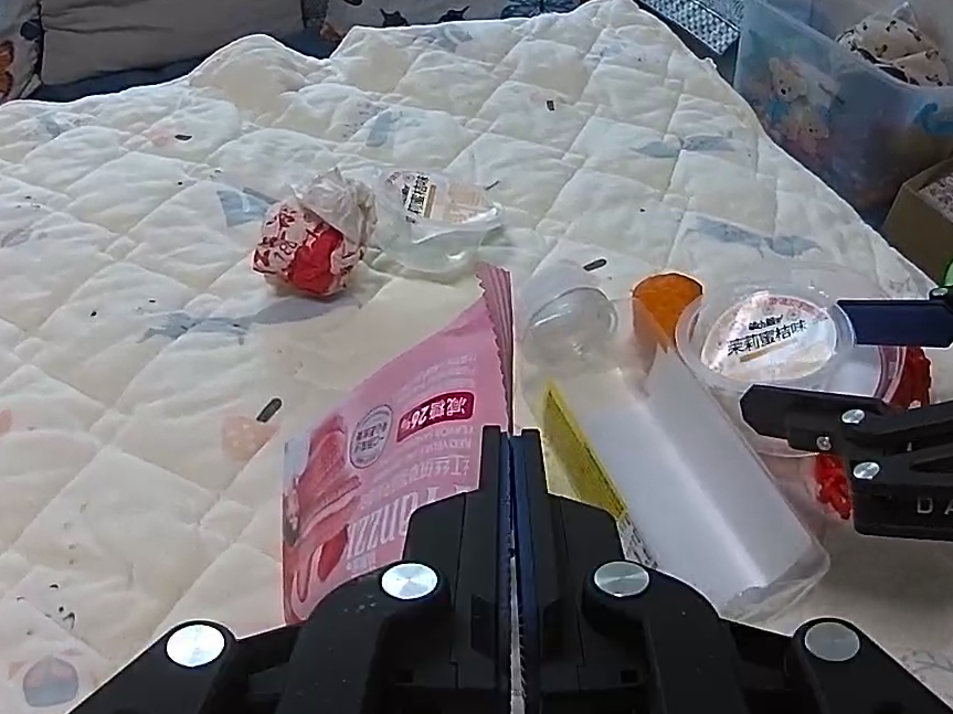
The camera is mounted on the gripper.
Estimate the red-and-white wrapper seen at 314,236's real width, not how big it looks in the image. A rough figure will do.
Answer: 5 cm.
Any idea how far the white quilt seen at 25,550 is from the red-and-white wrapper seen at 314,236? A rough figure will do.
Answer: 19 cm.
